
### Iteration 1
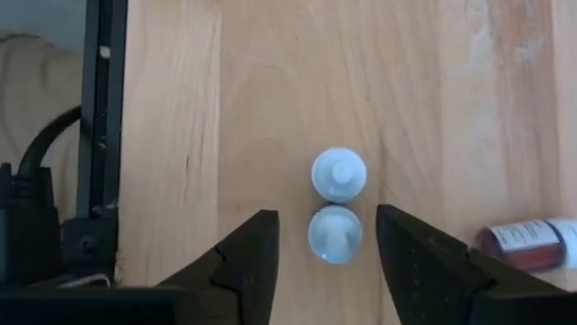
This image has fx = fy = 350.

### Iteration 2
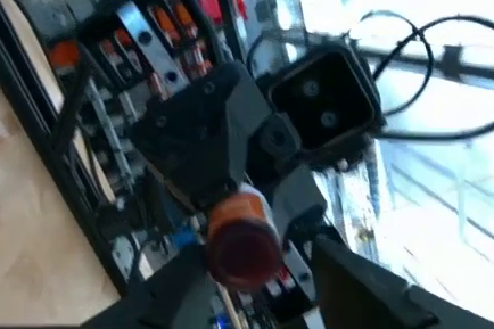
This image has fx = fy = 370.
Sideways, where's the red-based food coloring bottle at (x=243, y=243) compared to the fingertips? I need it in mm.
left: 6mm

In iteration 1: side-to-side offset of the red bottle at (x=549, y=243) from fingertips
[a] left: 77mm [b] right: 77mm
b

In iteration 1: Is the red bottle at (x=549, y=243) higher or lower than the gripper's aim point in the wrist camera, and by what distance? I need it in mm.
down: 13mm

